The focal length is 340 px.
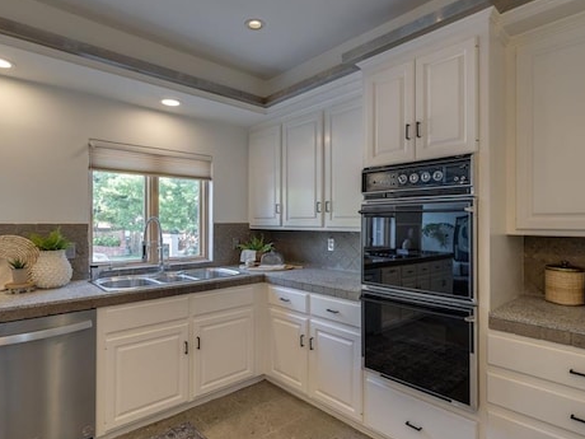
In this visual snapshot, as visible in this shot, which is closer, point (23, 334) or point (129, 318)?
point (23, 334)

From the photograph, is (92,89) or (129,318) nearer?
(129,318)

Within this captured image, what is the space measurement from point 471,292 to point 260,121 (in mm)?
2496

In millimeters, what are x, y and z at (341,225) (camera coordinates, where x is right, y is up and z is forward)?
(385, -50, 2696)

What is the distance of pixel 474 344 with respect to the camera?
1698mm

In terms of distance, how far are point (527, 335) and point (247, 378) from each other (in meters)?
2.04

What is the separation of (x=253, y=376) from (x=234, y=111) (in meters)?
2.30

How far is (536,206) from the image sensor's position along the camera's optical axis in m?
1.82

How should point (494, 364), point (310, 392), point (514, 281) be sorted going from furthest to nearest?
point (310, 392), point (514, 281), point (494, 364)

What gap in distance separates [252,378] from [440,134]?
2346mm

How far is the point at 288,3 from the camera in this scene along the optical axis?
2.21m

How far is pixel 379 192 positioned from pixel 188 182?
1.99m

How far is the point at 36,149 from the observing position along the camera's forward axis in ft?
8.05

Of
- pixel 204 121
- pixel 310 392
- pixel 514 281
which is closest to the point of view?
pixel 514 281

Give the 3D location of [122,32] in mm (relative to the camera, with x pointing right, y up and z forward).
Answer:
(-1243, 1368, 2525)

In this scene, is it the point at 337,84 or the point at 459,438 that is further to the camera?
the point at 337,84

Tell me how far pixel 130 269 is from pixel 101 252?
0.26 m

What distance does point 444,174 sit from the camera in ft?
5.99

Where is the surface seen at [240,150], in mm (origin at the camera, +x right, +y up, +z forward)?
(-541, 721, 3611)

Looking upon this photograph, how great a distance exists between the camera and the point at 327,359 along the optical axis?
7.85 ft

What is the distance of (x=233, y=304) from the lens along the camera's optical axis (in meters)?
2.70

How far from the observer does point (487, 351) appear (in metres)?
1.68

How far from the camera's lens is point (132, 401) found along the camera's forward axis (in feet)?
7.24
